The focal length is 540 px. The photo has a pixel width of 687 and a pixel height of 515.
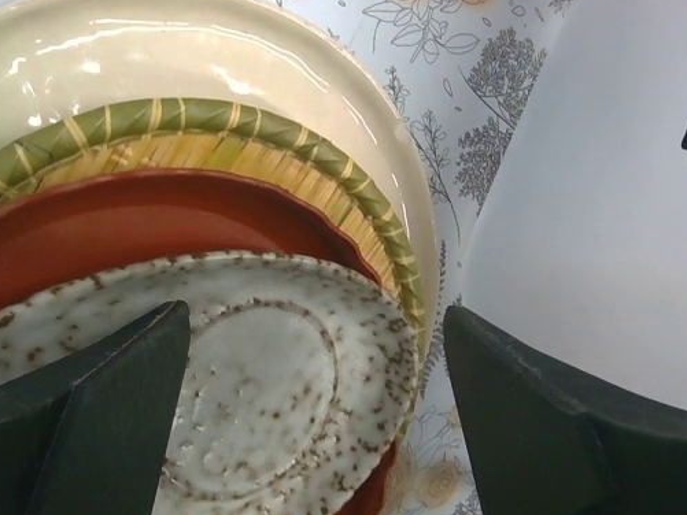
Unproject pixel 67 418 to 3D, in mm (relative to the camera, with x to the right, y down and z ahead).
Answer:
(-41, 24, 78)

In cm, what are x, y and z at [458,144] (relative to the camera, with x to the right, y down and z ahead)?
(5.2, -5.2, 24.8)

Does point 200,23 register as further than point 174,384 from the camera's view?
Yes

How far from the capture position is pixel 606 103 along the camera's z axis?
214 millimetres

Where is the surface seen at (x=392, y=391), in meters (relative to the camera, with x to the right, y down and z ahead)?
(0.017, 0.048, 0.193)

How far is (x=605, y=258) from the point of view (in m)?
0.191

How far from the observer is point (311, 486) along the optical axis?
181 mm

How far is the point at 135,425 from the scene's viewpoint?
0.350ft

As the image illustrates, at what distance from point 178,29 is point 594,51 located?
17.3 centimetres

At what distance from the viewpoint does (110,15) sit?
0.148 metres

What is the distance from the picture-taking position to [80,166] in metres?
0.135

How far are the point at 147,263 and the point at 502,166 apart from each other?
18.2 cm

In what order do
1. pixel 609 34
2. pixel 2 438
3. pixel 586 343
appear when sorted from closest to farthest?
pixel 2 438 < pixel 586 343 < pixel 609 34

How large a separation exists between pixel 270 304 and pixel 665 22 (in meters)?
0.181

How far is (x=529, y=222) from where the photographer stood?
0.228 metres

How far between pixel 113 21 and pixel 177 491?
137 millimetres

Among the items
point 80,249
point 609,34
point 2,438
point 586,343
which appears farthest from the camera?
point 609,34

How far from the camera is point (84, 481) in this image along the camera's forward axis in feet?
0.275

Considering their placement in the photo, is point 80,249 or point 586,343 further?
point 586,343

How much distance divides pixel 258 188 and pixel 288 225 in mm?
16

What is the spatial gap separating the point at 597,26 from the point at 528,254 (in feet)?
0.344

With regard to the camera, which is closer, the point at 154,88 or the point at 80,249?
the point at 80,249

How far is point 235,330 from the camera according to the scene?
162 mm
